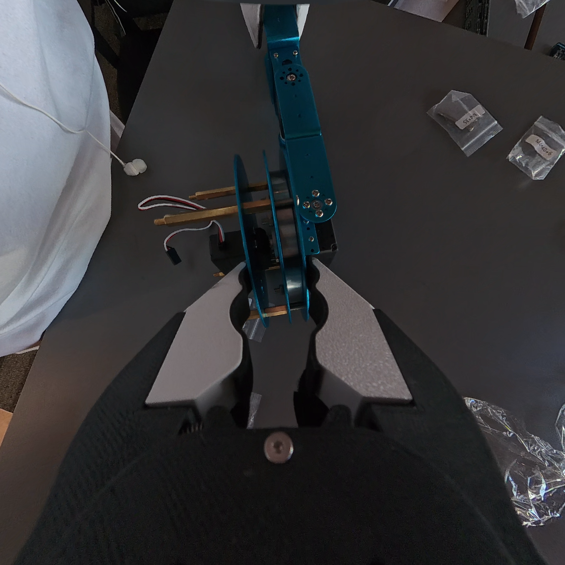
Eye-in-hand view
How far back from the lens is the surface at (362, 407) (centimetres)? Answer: 6 cm
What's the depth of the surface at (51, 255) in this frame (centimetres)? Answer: 20 cm
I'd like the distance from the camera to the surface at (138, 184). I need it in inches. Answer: 9 in
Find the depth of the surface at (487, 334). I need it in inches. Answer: 9 in
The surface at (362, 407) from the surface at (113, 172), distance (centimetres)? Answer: 30 cm
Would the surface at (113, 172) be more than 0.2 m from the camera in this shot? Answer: yep
